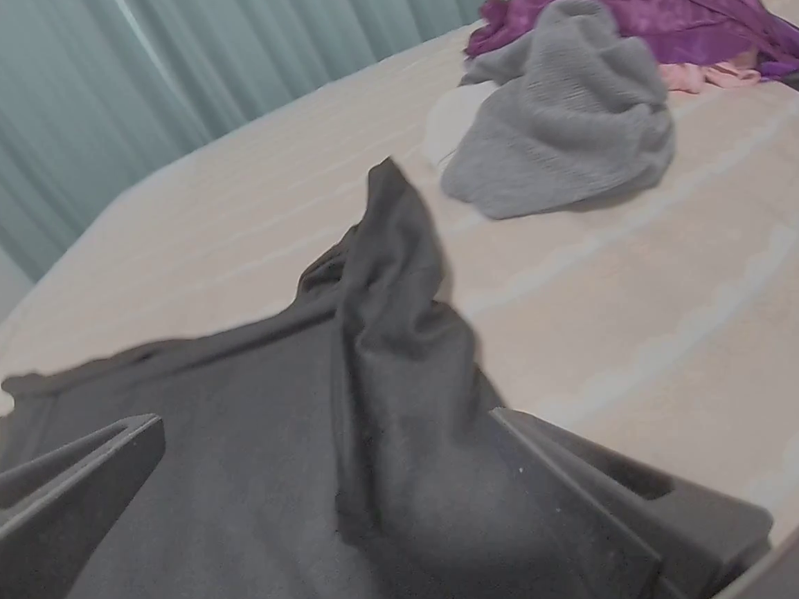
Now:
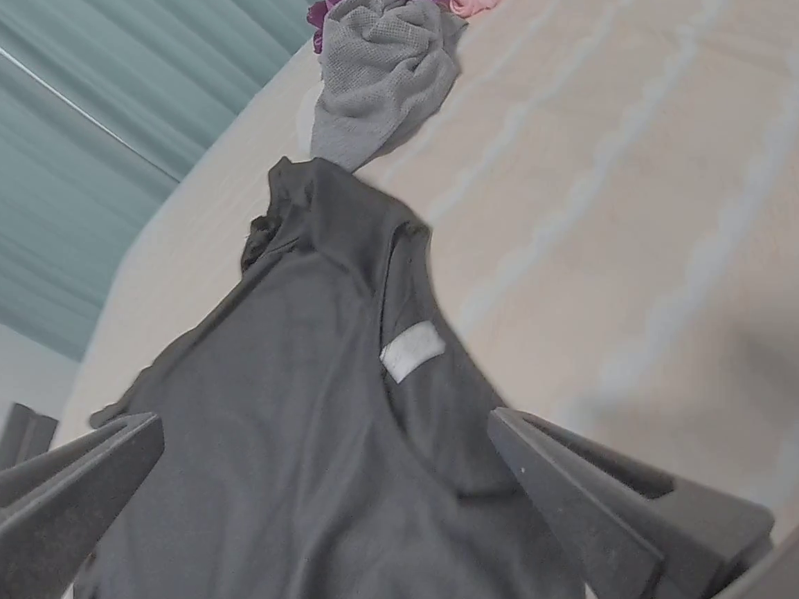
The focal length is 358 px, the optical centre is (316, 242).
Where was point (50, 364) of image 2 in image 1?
[0, 269]
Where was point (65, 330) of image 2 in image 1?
[28, 242]
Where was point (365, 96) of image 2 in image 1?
[590, 123]
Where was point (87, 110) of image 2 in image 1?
[143, 28]
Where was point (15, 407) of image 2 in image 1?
out of view
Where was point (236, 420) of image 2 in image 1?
[254, 555]
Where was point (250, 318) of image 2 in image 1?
[307, 375]
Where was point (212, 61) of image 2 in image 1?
[292, 32]
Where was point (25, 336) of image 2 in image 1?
out of view
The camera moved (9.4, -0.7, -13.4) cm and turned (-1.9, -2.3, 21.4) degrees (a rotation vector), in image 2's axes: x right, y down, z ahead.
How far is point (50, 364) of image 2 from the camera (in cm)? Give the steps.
Match in image 1: (0, 269)
Lens distortion: too large to triangulate
Estimated depth ~ 202.0 cm
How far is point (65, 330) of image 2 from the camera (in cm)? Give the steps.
Match in image 1: (28, 242)
Lens distortion: too large to triangulate
Estimated depth ~ 202.7 cm
